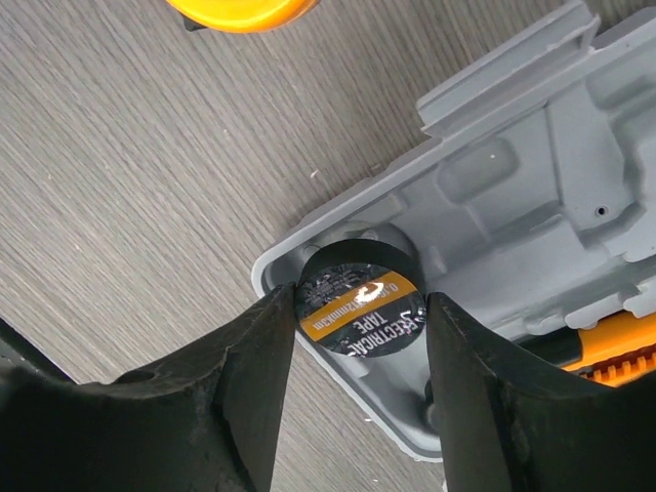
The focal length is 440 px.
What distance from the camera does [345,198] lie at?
0.136 metres

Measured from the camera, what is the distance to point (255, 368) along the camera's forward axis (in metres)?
0.097

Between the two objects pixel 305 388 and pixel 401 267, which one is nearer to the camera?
pixel 401 267

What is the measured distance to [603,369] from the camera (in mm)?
151

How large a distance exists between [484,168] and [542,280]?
0.138 feet

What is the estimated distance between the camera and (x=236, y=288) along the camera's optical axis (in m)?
0.188

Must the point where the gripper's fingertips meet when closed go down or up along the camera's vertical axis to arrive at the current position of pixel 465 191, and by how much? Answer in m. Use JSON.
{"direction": "up", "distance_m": 0.035}

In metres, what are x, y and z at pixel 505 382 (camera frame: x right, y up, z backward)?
(0.029, -0.022, -0.069)

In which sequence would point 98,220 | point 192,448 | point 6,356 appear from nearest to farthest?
point 192,448 → point 98,220 → point 6,356

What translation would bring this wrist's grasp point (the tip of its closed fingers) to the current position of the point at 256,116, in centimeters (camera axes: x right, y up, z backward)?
(-3.4, 6.0, 0.0)

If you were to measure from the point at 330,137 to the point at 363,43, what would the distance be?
31 millimetres

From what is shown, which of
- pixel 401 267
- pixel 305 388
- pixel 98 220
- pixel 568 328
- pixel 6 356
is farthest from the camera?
pixel 6 356

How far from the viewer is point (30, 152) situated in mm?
173

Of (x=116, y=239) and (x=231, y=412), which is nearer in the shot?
(x=231, y=412)

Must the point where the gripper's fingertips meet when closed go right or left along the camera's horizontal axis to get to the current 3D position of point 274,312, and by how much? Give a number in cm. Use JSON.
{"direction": "left", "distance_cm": 2.5}

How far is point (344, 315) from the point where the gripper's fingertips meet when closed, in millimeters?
10

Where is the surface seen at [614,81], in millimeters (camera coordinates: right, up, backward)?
(80, 46, -116)

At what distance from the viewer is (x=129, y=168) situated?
16.8 centimetres

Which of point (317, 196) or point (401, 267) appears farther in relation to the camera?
point (317, 196)

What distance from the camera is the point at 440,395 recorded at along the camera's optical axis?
113mm

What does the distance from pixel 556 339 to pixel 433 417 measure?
0.058m

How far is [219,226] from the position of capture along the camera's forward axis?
0.174 metres

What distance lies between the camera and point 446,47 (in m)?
0.127

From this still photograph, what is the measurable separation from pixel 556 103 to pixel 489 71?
0.040 m

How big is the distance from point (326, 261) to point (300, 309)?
1.9 cm

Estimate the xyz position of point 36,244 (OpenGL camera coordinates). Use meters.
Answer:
(-0.121, 0.001, -0.196)
